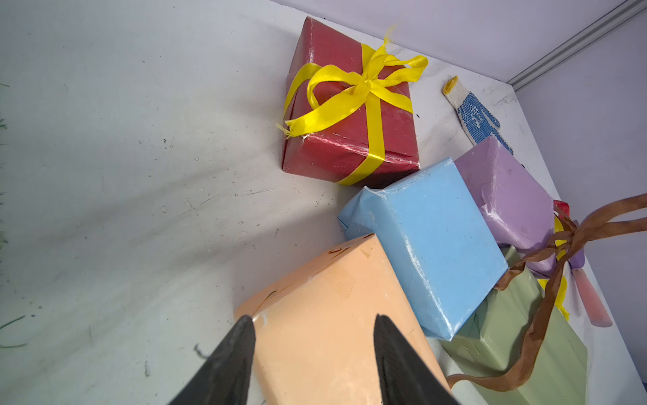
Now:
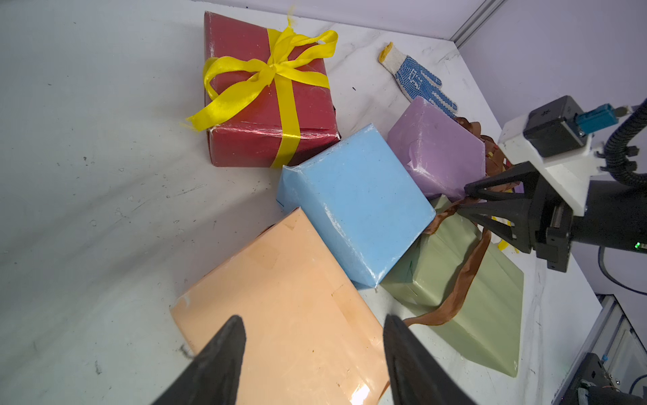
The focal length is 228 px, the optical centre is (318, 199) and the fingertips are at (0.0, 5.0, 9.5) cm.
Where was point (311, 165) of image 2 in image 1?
[395, 192]
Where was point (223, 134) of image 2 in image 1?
[313, 143]
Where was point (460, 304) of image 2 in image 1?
[527, 374]
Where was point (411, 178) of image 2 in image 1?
[485, 223]
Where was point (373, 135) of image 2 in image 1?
[452, 170]
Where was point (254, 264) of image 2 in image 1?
[330, 289]
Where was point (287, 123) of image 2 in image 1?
[373, 143]
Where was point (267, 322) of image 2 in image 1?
[339, 358]
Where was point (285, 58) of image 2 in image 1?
[376, 76]
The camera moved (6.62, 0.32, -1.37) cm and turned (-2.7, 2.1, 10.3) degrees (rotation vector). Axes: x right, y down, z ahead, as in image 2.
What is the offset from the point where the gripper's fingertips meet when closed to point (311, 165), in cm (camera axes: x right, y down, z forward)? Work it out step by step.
Same point in image 1: (395, 192)
Lens distortion: small
Without the rotation = (395, 192) rotated by (2.7, -2.1, -10.3) degrees = (383, 169)
Disparity in x = 383 - 311 = 72 px
Pixels from centre = 383 - 318 = 65 px
Depth = (focal length * move right - pixels from centre * move ahead) / disparity = (228 * 6.62 - 65 * (-1.37)) / 72 = (1509.36 - (-89.05)) / 72 = 1598.41 / 72 = 22.2 cm
Right of the camera: about -0.7 cm
Down from the camera: about -3.1 cm
From the fingertips = (right, down, depth) - fingertips = (-0.7, -3.1, 22.2) - (0.0, 5.0, 9.5) = (-0.7, -8.1, 12.7) cm
Between the fingers? no
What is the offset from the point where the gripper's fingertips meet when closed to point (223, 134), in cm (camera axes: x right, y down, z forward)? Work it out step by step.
Same point in image 1: (313, 143)
Lens distortion: small
Without the rotation = (313, 143) rotated by (2.7, -2.1, -10.3) degrees = (293, 134)
Disparity in x = 293 - 223 = 70 px
Pixels from centre = 293 - 318 = -25 px
Depth = (focal length * move right - pixels from centre * move ahead) / disparity = (228 * 6.62 - (-25) * (-1.37)) / 70 = (1509.36 - 34.25) / 70 = 1475.11 / 70 = 21.1 cm
Right of the camera: about -8.8 cm
Down from the camera: about -5.6 cm
From the fingertips = (right, down, depth) - fingertips = (-8.8, -5.6, 21.1) - (0.0, 5.0, 9.5) = (-8.8, -10.6, 11.6) cm
Between the fingers? no
